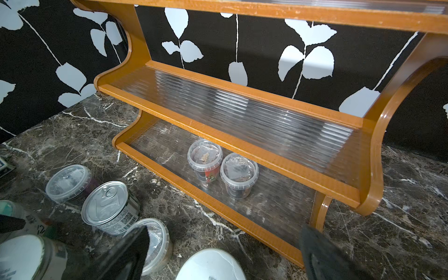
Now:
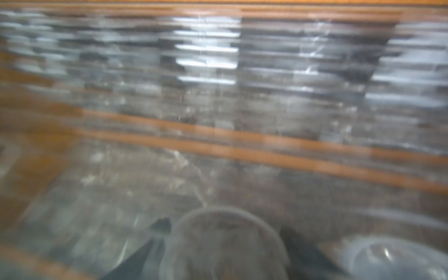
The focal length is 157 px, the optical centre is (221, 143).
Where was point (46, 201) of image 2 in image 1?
[146, 134]
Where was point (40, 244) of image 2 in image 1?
[142, 146]
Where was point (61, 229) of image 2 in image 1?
[150, 144]
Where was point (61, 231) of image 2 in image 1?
[150, 144]
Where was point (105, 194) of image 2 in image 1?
[168, 138]
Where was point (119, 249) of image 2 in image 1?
[168, 156]
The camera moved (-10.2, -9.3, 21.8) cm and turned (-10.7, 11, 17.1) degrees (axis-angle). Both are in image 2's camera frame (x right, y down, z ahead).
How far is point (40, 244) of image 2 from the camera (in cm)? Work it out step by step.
Same point in image 1: (142, 146)
Lens distortion: small, but non-square pixels can throw off triangulation
Depth by eye: about 16.8 cm
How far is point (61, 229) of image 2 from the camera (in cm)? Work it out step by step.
Same point in image 1: (150, 144)
Lens distortion: small, but non-square pixels can throw off triangulation
Depth by eye: about 17.4 cm
